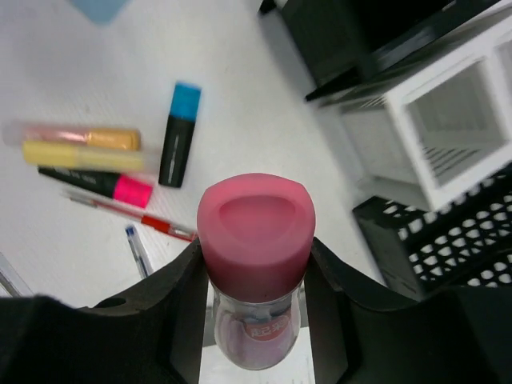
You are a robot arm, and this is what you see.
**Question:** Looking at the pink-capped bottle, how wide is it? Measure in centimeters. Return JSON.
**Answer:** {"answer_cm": 3.7}

